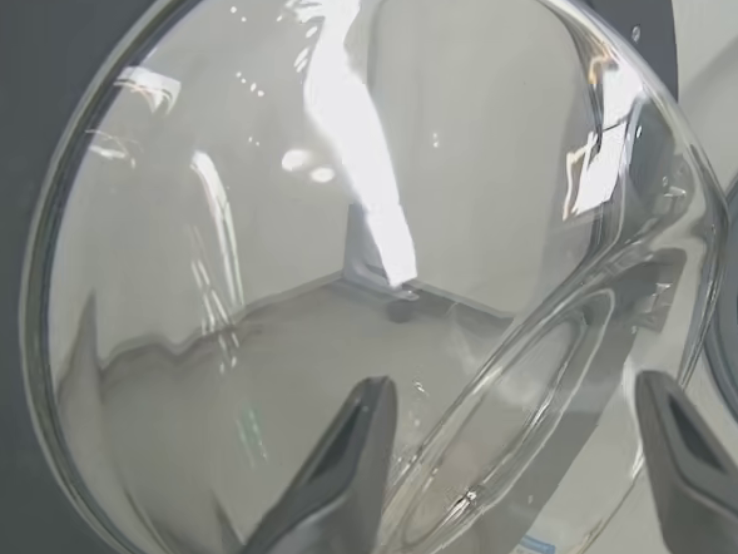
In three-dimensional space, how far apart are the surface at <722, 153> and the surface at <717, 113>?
Approximately 0.028m.
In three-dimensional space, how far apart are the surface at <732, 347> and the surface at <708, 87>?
Approximately 0.189m.
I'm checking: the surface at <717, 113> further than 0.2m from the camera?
Yes.
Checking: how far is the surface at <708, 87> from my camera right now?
Approximately 0.391m.
